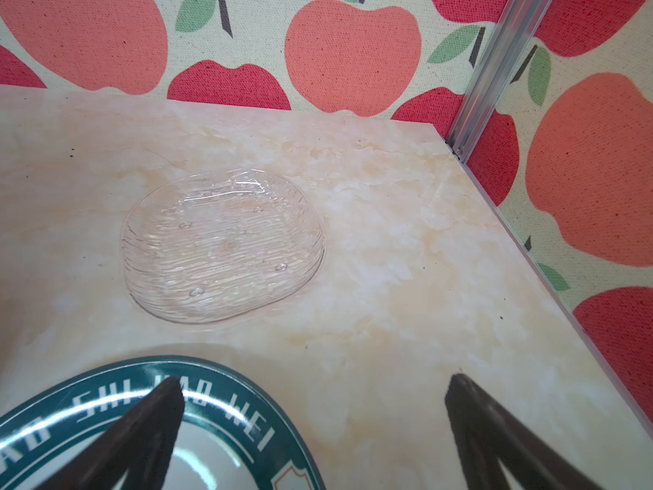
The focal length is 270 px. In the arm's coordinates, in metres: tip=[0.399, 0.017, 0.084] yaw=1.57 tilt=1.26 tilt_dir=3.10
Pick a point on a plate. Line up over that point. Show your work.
Plate: at (240, 446)
Going straight down, the gripper lands at: (298, 432)
Offset right in the image ≈ -0.028 m
Offset up in the image ≈ -0.004 m
Image right, in the arm's axes = (cos(yaw), sin(yaw)) = (cos(1.57), sin(1.57)) = (0.001, 1.000)
Image up, in the arm's axes = (-sin(yaw), cos(yaw)) = (-1.000, 0.001)
Move = offset right × image right + offset up × image up = -0.028 × (0.001, 1.000) + (-0.004) × (-1.000, 0.001) = (0.004, -0.028) m
New position = tip + move = (0.399, 0.017) + (0.004, -0.028) = (0.403, -0.011) m
Length of the move = √(0.004² + (-0.028)²) = 0.028 m
Already lined up (within 0.02 m)? 0.028 ≥ 0.02, so no
